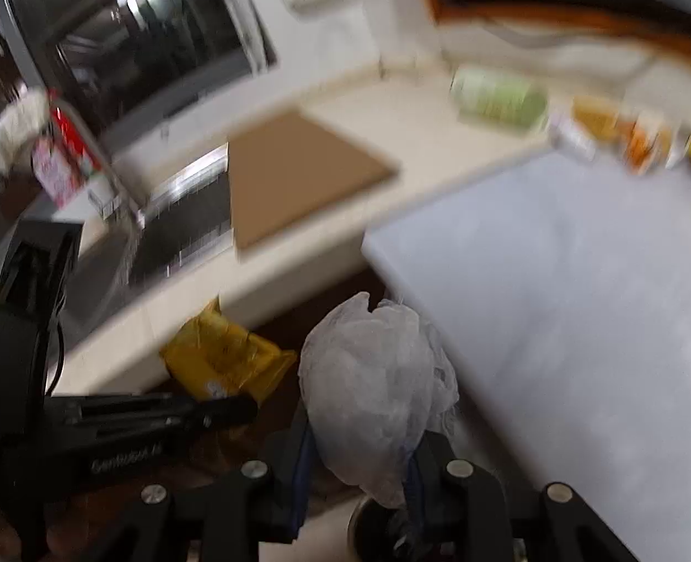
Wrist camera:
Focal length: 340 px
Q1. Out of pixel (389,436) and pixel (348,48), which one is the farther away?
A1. pixel (348,48)

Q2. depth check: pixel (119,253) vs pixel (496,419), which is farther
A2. pixel (119,253)

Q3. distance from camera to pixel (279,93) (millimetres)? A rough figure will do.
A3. around 673 millimeters

